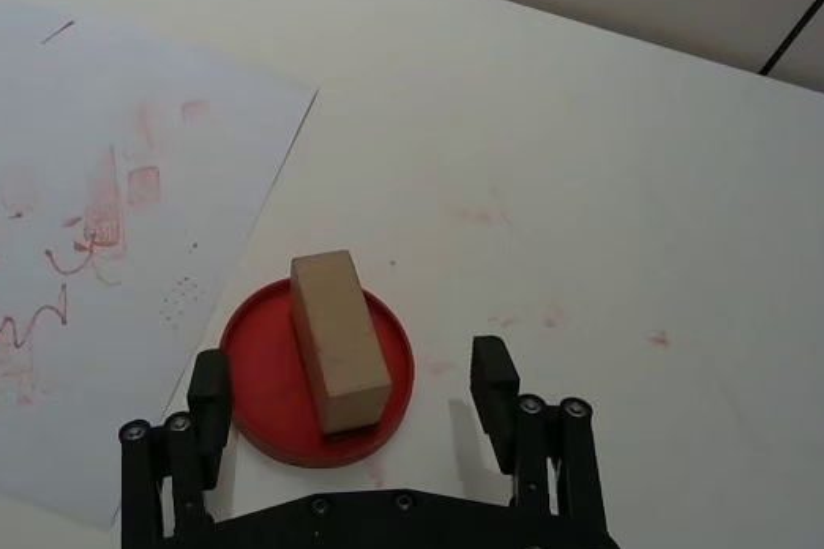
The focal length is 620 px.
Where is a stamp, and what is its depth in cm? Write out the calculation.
Pixel: (340, 336)
Endpoints: (315, 254), (362, 426)
Span in the image = √((362 - 315)² + (426 - 254)²) = 178 px
Real span ≈ 5.6 cm
Distance from the camera = focal length × real span / span in the image = 620 × 5.6 / 178 = 19.5 cm
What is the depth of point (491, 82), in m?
0.32
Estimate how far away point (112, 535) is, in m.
0.18
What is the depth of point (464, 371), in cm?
22.7
